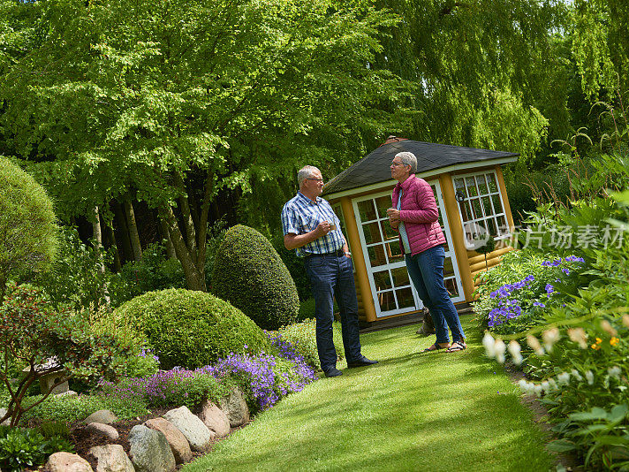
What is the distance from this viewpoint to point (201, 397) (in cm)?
467

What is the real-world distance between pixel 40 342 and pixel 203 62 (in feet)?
27.0

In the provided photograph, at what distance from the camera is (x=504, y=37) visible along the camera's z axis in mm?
13286

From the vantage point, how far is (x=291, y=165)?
1146 cm

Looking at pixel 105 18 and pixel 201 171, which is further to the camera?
pixel 201 171

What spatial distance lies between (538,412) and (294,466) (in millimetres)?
1334

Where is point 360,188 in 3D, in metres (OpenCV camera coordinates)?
(0.70, -0.72, 9.43)

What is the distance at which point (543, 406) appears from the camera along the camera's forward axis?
11.1 feet

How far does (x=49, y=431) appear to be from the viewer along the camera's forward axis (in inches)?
144

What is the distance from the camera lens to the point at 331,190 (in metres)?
9.65

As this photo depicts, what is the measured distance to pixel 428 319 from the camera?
7277mm

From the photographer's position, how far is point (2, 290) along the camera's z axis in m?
7.50

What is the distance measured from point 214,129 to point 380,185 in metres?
3.91

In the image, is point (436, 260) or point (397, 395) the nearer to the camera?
point (397, 395)

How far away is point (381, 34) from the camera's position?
13.0 m

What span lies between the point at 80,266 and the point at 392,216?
6988 mm

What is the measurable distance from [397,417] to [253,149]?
30.5ft

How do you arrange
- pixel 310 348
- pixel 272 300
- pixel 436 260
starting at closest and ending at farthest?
pixel 436 260 → pixel 310 348 → pixel 272 300

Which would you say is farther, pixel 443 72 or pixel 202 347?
pixel 443 72

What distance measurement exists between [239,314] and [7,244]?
2.23 meters

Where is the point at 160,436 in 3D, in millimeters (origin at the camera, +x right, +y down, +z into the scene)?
(-967, 1255, 3879)

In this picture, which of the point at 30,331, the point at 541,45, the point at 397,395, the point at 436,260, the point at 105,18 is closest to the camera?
the point at 30,331

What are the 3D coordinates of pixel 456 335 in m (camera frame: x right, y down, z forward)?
(1.27, 0.89, 5.57)
